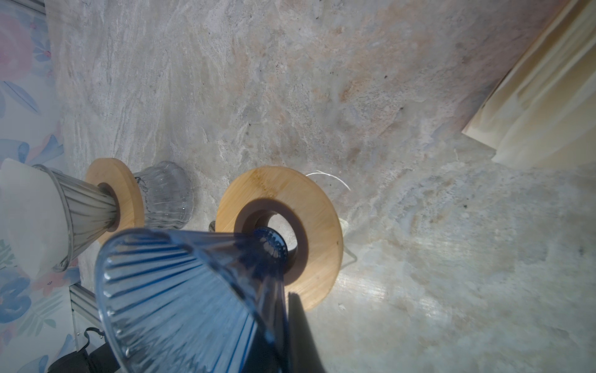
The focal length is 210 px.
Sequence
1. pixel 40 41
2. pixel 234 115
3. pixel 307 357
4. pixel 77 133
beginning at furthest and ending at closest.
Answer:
1. pixel 40 41
2. pixel 77 133
3. pixel 234 115
4. pixel 307 357

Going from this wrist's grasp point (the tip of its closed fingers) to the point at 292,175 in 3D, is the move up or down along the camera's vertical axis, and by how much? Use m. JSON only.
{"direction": "up", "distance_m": 0.057}

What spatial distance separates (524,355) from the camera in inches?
7.34

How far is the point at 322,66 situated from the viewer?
0.236 meters

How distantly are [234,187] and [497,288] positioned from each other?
0.249 meters

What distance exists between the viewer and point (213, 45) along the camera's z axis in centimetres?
29.9

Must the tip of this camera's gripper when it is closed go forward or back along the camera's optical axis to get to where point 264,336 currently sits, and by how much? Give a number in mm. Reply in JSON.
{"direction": "back", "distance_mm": 28}

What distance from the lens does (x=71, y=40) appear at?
1.546 feet

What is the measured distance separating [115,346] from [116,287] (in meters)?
0.030

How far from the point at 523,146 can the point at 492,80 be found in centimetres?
6.6

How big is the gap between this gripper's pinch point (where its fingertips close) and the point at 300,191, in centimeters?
6.2

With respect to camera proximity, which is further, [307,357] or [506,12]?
[506,12]

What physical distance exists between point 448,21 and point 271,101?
184 millimetres

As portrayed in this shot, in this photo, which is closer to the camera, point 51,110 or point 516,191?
point 516,191

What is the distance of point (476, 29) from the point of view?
0.176 m

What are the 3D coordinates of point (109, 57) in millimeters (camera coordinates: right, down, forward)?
(-341, -240, 415)

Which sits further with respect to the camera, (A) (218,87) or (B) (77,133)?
(B) (77,133)

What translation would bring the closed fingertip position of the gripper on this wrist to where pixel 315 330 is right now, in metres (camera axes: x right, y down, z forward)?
(0.046, 0.130, 0.183)

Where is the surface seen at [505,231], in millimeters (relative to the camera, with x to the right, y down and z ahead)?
(196, 37, 183)

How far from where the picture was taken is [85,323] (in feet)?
2.027

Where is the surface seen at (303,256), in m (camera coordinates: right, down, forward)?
(0.014, 0.043, 0.137)

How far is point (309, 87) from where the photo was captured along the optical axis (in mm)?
245

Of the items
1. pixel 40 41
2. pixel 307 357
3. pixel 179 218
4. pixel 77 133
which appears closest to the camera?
pixel 307 357

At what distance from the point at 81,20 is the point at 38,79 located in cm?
25.8

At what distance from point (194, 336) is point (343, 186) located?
0.623ft

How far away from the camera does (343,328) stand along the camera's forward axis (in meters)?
0.260

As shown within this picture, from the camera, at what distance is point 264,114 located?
0.276 meters
